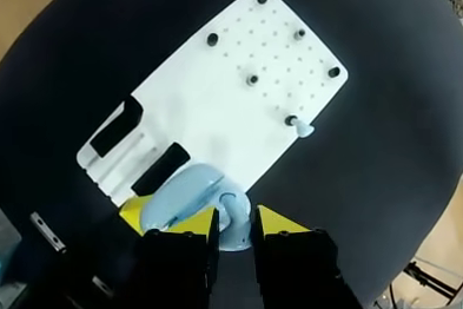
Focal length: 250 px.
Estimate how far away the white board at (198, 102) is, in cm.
26.7
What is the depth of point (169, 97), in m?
0.247
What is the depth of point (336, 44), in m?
0.293
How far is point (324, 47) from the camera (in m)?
0.286
